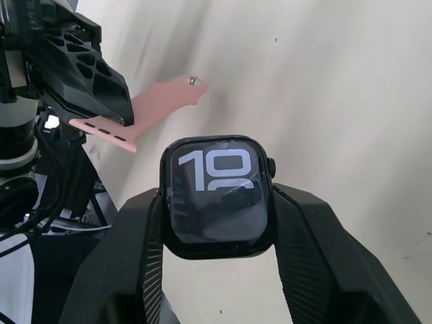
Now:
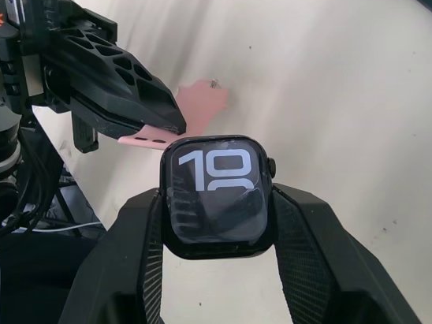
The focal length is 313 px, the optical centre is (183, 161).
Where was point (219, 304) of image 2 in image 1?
[217, 304]
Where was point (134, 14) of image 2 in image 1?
[147, 22]
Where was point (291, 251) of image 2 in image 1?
on the gripper
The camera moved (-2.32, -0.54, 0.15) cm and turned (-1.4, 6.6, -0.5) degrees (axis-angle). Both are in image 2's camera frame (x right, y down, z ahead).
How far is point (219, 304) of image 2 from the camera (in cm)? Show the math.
Same point in image 1: (217, 304)
Lens distortion: small
With the camera's turn undone = (217, 304) rotated by (1.4, -6.6, 0.5) degrees = (179, 294)
Parallax in x = 179 - 219 = -40 px
Pixels from centre = 179 - 183 = -4 px
Depth = (focal length × move right - pixels from centre × move ahead) / parallax = (313 × (-2.32) - (-4) × 0.15) / (-40) = (-726.16 - (-0.6)) / (-40) = -725.56 / (-40) = 18.1 cm
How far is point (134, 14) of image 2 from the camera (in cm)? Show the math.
Same point in image 1: (147, 22)
Lens distortion: small
With the camera's turn undone = (147, 22) rotated by (1.4, -6.6, 0.5) degrees = (110, 9)
Parallax in x = 110 - 134 = -24 px
Pixels from centre = 110 - 183 = -73 px
Depth = (focal length × move right - pixels from centre × move ahead) / parallax = (313 × (-2.32) - (-73) × 0.15) / (-24) = (-726.16 - (-10.95)) / (-24) = -715.21 / (-24) = 29.8 cm
